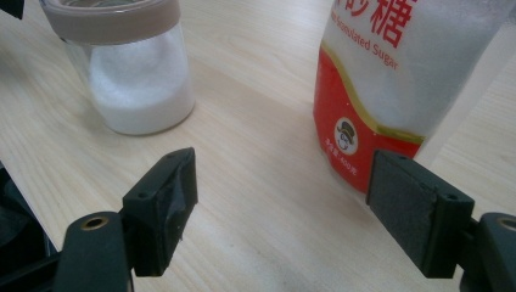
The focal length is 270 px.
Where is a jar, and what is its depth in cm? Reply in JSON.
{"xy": [121, 34], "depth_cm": 15.2}
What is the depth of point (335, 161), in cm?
17.6
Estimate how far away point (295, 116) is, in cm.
23.0
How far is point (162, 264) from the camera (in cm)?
7.0
